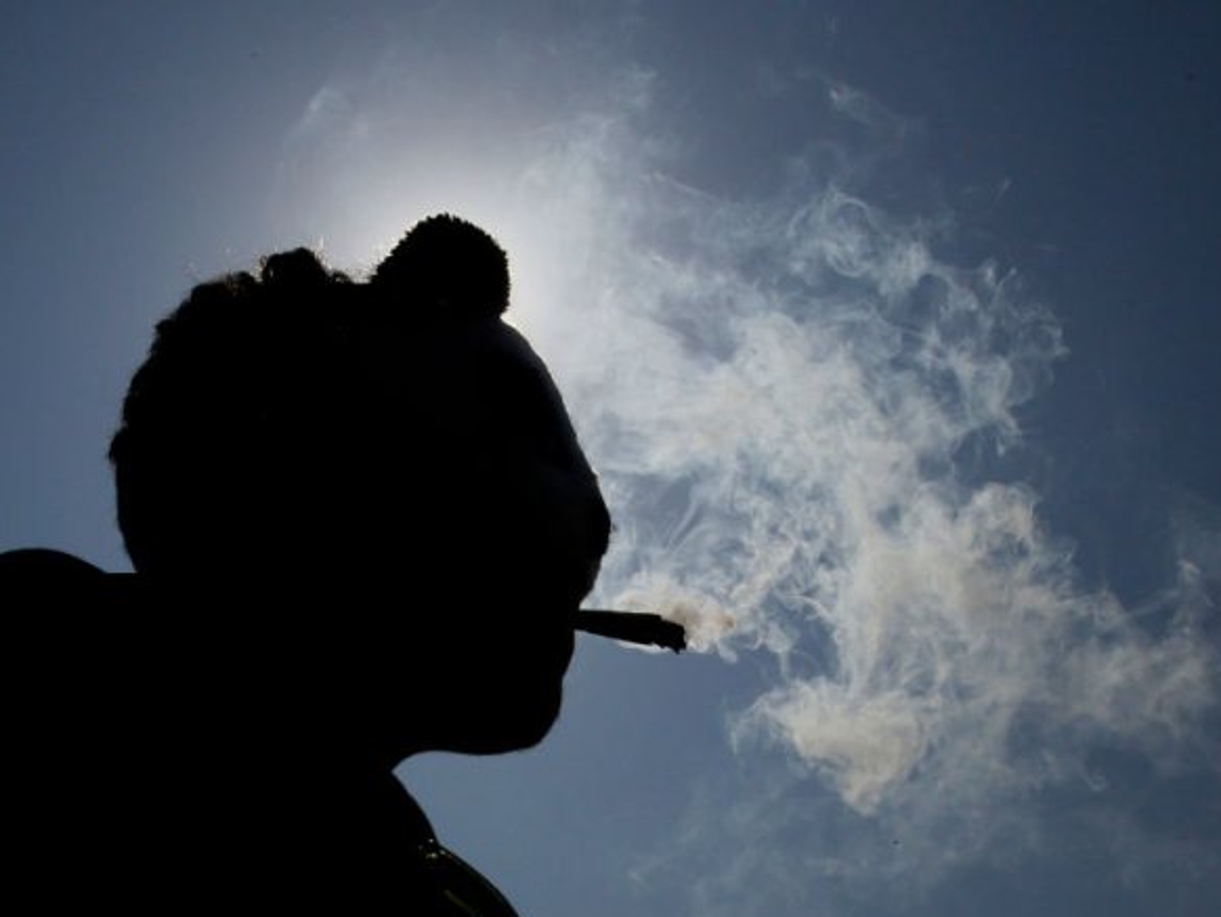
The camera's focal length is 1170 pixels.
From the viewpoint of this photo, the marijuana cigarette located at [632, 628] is five hundred four millimetres away.
